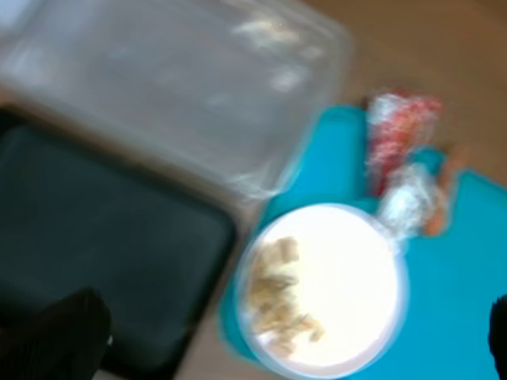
(1) With respect to the red wrapper, does a leftward slide of the gripper in the camera image move it toward it or away from it?
Solution: Away from it.
(2) If the gripper and the red wrapper were listed in the camera's left-to-right order, would the red wrapper come last?
Solution: Yes.
(3) Assuming grippers parked at each side edge of the image and the closer one picks things up, will the left gripper pick up the black tray near (47, 220)?
Solution: Yes.
